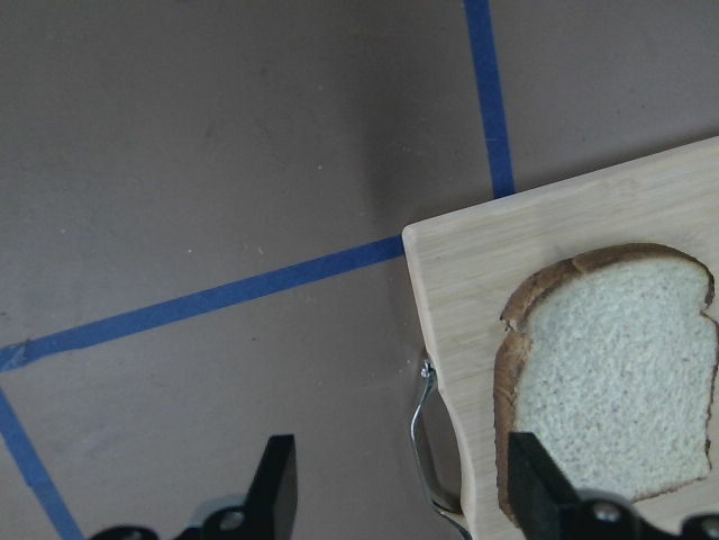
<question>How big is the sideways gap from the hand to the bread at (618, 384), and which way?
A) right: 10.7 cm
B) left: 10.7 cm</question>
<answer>A) right: 10.7 cm</answer>
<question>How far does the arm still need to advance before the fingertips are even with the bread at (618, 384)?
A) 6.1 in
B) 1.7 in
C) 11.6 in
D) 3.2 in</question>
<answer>D) 3.2 in</answer>
